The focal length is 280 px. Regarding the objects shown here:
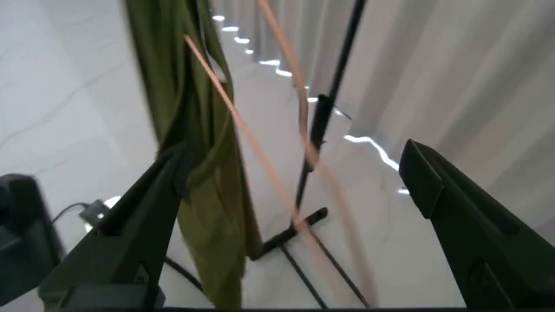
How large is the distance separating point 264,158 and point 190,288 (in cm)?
69.9

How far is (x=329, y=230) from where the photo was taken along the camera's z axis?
1.253m

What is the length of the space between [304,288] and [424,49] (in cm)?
108.4

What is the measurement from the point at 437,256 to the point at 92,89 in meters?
2.053

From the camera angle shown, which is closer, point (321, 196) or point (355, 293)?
point (355, 293)

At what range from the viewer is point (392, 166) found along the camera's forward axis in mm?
1506

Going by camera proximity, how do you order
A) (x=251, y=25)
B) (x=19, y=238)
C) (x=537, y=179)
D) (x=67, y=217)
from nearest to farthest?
1. (x=19, y=238)
2. (x=537, y=179)
3. (x=67, y=217)
4. (x=251, y=25)

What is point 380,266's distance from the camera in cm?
116.6

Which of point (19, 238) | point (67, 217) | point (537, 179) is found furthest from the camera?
point (67, 217)

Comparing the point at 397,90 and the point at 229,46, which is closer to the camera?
the point at 397,90

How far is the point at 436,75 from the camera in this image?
1133mm

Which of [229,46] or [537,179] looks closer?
[537,179]

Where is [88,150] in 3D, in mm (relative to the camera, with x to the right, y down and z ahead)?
(-942, -30, 1406)

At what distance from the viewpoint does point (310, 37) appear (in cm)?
159.4

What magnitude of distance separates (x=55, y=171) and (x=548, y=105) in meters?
1.973

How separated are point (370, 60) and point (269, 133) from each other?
657mm

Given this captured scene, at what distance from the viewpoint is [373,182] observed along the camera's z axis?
4.707ft

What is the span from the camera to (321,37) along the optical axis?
150.3 cm

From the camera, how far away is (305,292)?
3.545ft

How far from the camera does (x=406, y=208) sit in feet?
4.426

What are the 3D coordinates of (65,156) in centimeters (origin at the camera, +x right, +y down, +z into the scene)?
(-103.4, 0.1, 137.4)

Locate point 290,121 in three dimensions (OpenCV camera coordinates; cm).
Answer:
(9.5, -20.7, 168.6)

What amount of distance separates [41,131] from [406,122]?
188.2 centimetres
